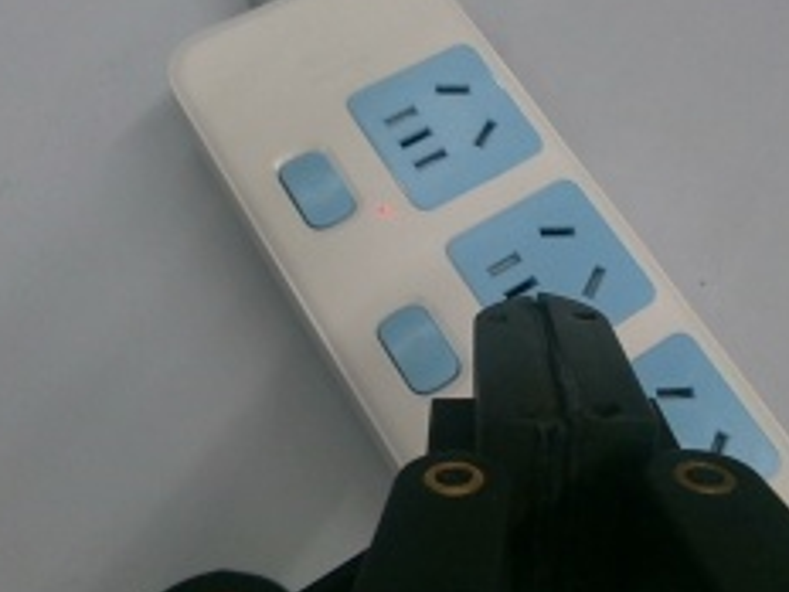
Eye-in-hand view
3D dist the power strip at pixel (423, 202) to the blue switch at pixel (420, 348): 0.033 m
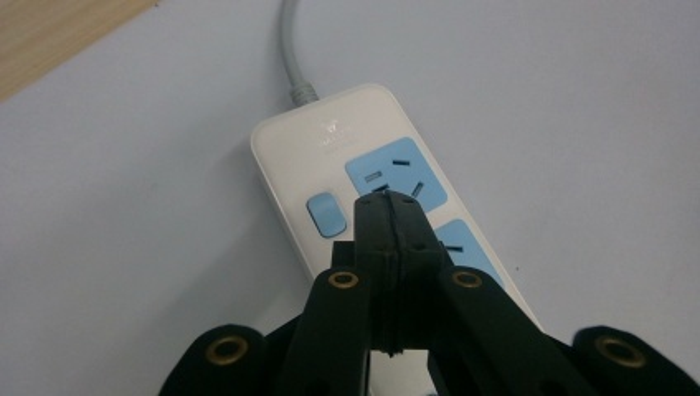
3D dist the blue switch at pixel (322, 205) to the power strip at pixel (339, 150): 0.025 m
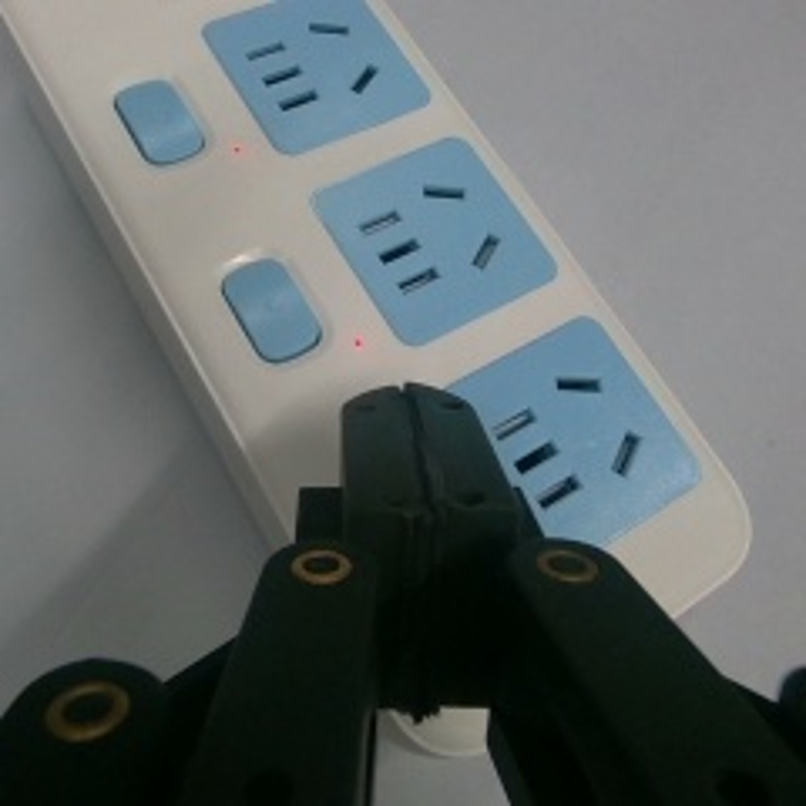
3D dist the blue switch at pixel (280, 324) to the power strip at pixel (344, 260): 0.017 m
